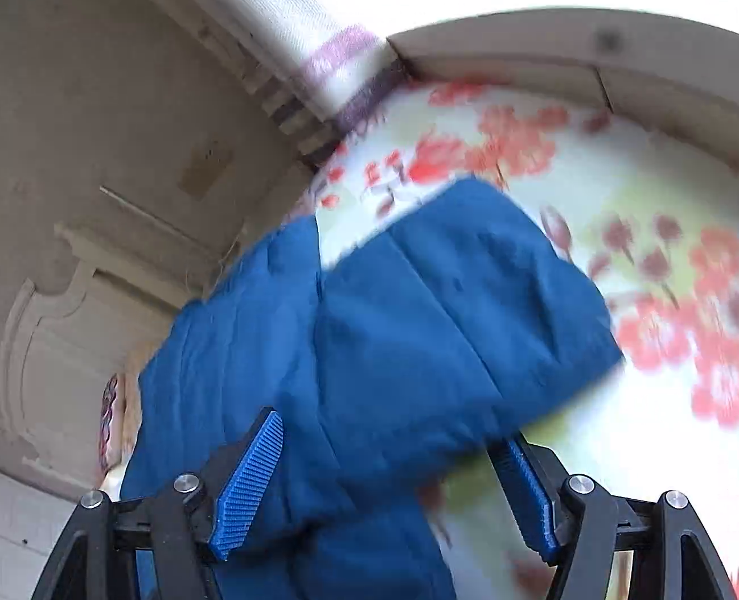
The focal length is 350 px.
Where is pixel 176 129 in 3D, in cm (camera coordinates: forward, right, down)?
(78.5, -53.7, -48.3)

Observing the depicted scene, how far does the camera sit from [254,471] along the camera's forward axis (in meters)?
0.089

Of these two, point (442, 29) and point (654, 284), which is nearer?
point (654, 284)

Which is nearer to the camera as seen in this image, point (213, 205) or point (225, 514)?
point (225, 514)

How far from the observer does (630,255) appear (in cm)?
11.6

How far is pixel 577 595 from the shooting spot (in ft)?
0.113

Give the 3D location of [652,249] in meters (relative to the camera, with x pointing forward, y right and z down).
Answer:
(0.110, 0.117, -0.024)

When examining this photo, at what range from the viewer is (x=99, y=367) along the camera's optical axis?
1005mm

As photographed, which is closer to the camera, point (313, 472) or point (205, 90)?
point (313, 472)

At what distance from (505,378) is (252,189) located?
1.015 meters

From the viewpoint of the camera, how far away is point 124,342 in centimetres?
100.5

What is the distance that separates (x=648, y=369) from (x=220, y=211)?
1.070m

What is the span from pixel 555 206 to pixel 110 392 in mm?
1274

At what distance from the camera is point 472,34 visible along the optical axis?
0.204 meters

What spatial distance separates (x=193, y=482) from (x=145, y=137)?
3.393ft

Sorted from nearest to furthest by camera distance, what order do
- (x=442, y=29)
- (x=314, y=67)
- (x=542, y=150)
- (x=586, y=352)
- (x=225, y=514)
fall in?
(x=225, y=514)
(x=586, y=352)
(x=542, y=150)
(x=442, y=29)
(x=314, y=67)

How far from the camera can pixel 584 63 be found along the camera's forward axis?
0.145 meters

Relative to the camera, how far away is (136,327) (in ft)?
3.281

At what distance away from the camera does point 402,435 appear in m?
0.110

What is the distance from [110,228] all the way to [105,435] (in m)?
0.638

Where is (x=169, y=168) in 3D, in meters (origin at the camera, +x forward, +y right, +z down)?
(0.836, -0.571, -0.386)

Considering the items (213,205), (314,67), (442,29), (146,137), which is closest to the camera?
(442,29)

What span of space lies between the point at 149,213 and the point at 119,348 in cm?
50.5
